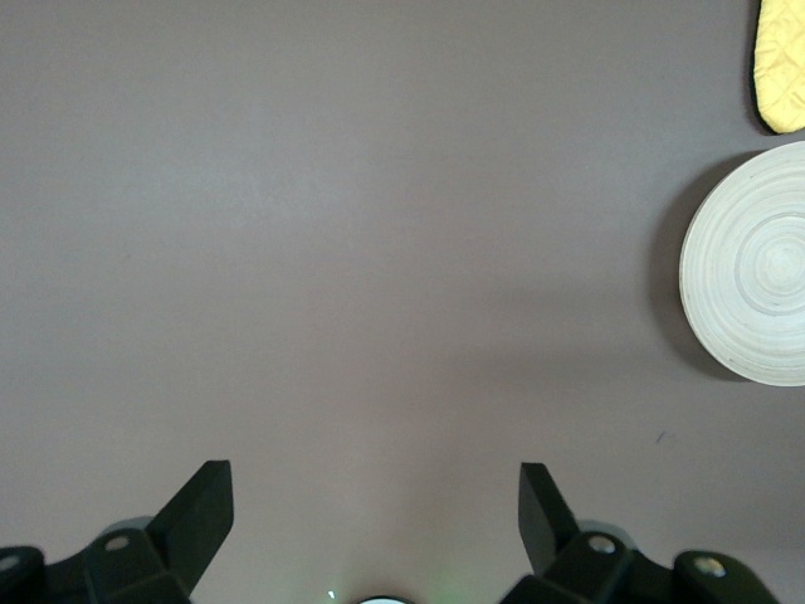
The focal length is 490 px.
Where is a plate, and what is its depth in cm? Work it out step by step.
Location: (742, 264)
Opposite edges: (742, 165), (742, 375)
Apparent size = 375 − 165 = 210 px
Physical size ≈ 25.8 cm
Depth = focal length × physical size / apparent size = 490 × 25.8 / 210 = 60.2 cm
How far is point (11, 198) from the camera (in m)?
0.621
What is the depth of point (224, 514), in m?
0.147
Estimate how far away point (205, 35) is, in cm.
59.1
